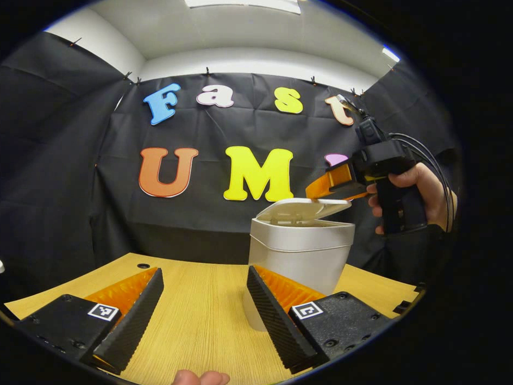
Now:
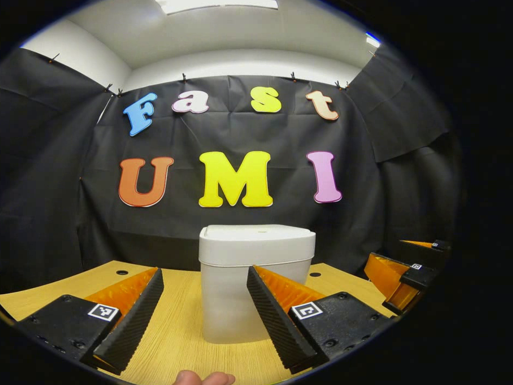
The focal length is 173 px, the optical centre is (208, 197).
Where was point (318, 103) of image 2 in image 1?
[335, 108]
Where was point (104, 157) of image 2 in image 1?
[123, 145]
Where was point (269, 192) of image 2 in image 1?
[291, 188]
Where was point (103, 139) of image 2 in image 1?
[121, 126]
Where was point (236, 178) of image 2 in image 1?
[260, 173]
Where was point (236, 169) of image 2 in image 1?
[260, 165]
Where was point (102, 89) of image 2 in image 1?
[121, 77]
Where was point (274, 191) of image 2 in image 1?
[295, 188]
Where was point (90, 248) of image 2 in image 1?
[104, 240]
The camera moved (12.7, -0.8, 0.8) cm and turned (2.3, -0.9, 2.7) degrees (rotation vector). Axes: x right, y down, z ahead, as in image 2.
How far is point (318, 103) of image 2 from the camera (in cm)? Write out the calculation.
Same point in image 1: (335, 108)
Lens distortion: too large to triangulate
Depth by eye ≈ 73.1 cm
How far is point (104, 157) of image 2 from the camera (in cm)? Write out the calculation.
Same point in image 1: (123, 145)
Lens distortion: too large to triangulate
Depth by eye ≈ 84.2 cm
